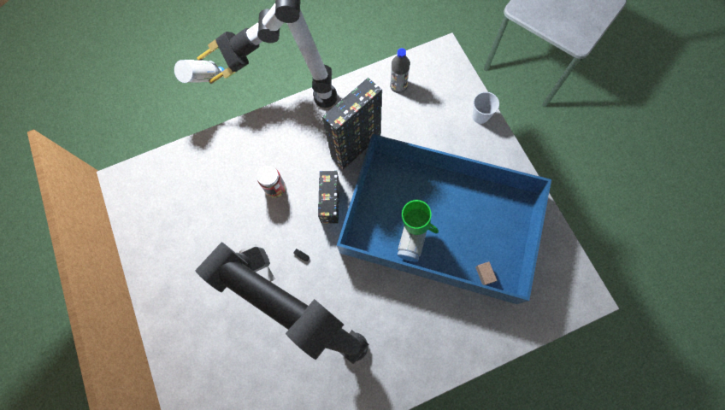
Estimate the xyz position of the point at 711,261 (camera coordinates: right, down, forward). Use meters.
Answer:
(1.697, 0.276, 2.173)

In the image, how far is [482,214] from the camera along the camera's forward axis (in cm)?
153.0

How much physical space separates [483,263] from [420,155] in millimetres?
418

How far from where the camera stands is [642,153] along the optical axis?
7.720 ft

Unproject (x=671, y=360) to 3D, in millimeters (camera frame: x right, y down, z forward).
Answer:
(1411, 712, 2042)

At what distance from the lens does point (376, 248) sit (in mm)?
1504

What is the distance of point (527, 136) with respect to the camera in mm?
2399

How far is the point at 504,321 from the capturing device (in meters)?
1.43

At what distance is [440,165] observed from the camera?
1.56 meters

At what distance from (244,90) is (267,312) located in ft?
6.62

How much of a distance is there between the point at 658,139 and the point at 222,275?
245.0cm

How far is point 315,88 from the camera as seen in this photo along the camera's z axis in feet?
5.11

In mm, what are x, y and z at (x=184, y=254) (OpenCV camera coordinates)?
(-605, 170, 1517)

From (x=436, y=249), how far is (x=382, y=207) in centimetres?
23.4

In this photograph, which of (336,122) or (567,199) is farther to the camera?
(567,199)

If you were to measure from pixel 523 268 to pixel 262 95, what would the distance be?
1.73 metres

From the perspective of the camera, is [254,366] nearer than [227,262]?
No

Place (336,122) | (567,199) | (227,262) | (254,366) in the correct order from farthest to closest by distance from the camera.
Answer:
(567,199) > (254,366) > (336,122) > (227,262)

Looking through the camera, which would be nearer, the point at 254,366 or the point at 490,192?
the point at 254,366

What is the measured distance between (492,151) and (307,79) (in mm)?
1328

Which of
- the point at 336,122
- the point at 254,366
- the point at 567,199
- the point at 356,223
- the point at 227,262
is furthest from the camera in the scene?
the point at 567,199

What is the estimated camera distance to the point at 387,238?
151.3 cm

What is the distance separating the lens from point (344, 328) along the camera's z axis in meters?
1.43
